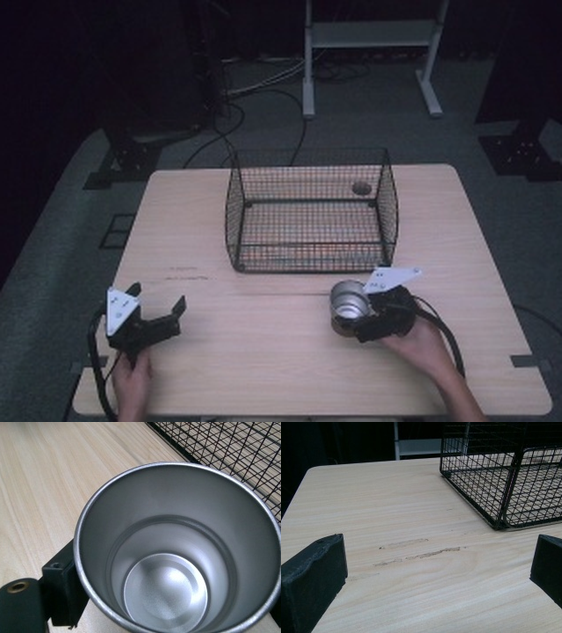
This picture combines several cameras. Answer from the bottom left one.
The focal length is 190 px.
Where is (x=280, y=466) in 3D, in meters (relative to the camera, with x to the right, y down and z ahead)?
(0.158, -0.069, 0.205)

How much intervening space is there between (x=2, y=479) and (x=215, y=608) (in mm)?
245

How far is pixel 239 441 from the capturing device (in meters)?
0.23

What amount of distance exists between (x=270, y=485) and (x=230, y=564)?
0.15m

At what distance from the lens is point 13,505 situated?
0.20 metres

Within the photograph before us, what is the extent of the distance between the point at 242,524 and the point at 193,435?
19.4 cm

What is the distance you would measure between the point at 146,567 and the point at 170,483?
53mm

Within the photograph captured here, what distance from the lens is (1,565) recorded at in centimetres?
16.2

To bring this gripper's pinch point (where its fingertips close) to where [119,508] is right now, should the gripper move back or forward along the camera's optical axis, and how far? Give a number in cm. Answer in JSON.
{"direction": "back", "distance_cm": 2.5}

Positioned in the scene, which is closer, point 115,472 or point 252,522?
point 252,522

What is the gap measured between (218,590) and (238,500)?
0.156 feet

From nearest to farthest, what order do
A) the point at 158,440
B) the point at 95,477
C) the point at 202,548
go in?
the point at 202,548 → the point at 95,477 → the point at 158,440

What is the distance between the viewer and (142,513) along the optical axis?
0.320ft

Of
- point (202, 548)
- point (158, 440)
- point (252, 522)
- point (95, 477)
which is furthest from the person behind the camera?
point (158, 440)

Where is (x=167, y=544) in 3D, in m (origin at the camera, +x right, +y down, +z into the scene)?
(0.016, 0.010, 0.114)

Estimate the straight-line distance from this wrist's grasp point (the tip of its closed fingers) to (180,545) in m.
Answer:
0.009

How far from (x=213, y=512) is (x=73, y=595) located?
7.0 centimetres

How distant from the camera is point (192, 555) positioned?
110 mm

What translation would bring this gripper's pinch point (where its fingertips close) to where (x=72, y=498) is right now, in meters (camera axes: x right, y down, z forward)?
(-0.084, -0.035, 0.085)

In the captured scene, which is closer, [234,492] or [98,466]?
[234,492]

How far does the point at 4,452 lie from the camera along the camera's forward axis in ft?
0.80

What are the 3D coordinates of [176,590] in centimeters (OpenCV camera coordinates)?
(2.0, 3.5, 10.5)

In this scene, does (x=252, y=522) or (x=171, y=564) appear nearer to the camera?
(x=252, y=522)

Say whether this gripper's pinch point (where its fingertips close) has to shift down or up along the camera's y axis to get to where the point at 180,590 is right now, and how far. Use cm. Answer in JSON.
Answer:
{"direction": "down", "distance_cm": 2.9}

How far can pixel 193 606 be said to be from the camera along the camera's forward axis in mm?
100

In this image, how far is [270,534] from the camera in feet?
0.21

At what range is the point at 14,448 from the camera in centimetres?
24.9
